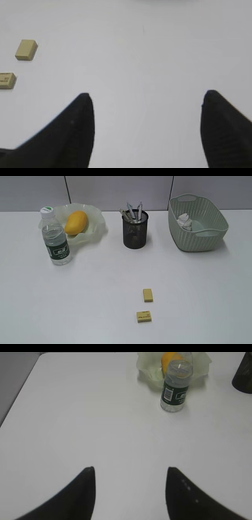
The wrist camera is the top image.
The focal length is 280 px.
Please report the left/right offset of the erasers at (1, 81) from the gripper. Round it.
Answer:
20 cm to the left
What's the along-axis gap between the gripper tips and the erasers at (1, 81)? Round it.
Answer:
approx. 24 cm
